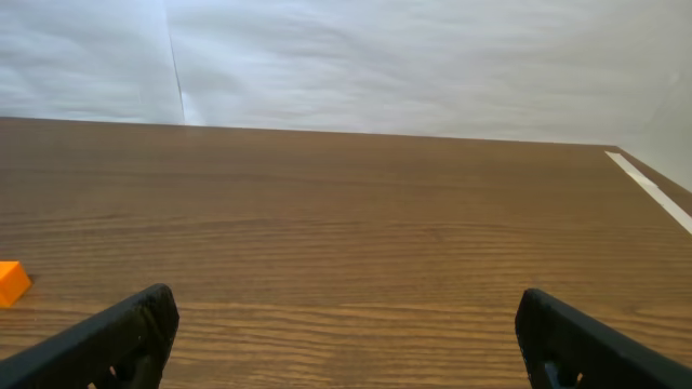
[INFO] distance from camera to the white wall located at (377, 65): 568 mm.
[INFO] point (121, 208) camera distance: 408 mm.
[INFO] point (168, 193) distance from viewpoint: 438 mm.
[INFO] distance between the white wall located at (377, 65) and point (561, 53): 298 mm.
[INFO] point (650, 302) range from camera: 341 mm.
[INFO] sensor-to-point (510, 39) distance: 552 mm.
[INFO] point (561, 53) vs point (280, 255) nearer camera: Point (280, 255).
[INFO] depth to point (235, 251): 361 mm.
